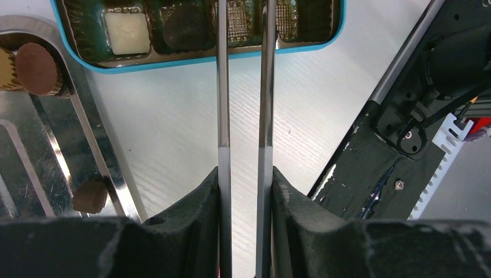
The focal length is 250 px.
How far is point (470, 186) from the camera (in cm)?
29.4
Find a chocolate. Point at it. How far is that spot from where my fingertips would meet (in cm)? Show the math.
Where the fingertips would meet: at (246, 171), depth: about 14.9 cm
Chocolate: at (38, 72), depth: about 17.6 cm
Forward = object depth - fingertip depth = 17.6 - 14.9 = 2.7 cm
Right of the fingertips: about -14.8 cm
Down from the fingertips: about -6.7 cm
Total distance = sqrt(forward^2 + right^2 + down^2) = sqrt(2.7^2 + (-14.8)^2 + (-6.7)^2) = 16.5 cm
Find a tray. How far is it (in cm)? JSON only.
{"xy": [57, 154], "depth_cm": 19.6}
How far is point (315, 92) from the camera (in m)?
0.243
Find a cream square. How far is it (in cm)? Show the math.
Position in the image: (127, 24)
Opposite edges: (108, 34), (148, 31)
Size in the image = sqrt((148 - 108)^2 + (34 - 31)^2) = 40 px
True size: about 2.9 cm
Depth = focal length * true size / size in the image = 250 * 2.9 / 40 = 18.1 cm
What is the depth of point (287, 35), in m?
0.223
